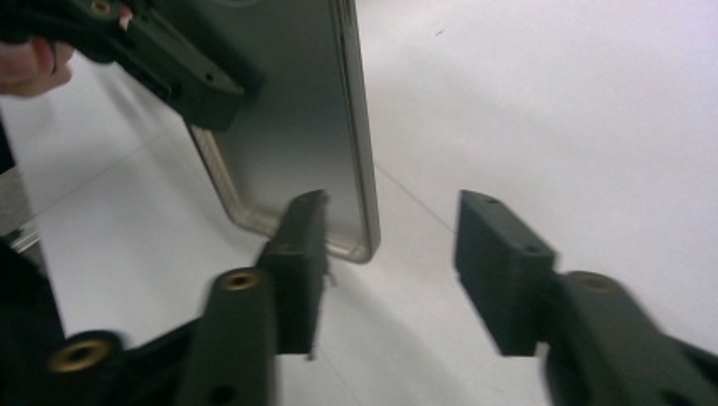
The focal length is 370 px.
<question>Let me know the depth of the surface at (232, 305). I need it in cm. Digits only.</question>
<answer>6</answer>
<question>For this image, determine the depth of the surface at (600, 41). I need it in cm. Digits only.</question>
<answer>26</answer>
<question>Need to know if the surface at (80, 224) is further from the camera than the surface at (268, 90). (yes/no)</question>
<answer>yes</answer>
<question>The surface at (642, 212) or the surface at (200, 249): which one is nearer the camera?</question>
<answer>surface at (642, 212)</answer>
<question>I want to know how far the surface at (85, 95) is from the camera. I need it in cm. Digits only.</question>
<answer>32</answer>
